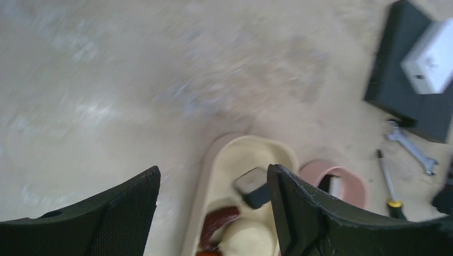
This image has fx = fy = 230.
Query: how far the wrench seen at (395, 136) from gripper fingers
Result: 14.4 in
